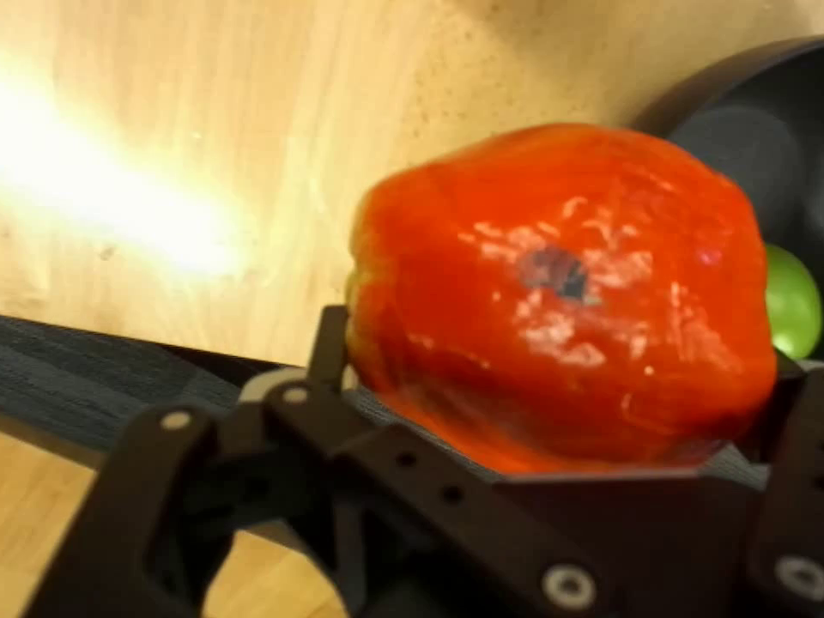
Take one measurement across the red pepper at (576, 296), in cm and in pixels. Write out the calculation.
Real size ≈ 8.3 cm
Opposite edges: (352, 317), (765, 280)
Apparent size = √((765 − 352)² + (317 − 280)²) = 415 px
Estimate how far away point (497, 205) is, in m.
0.116
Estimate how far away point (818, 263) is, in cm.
30.9
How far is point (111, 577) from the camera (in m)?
0.074
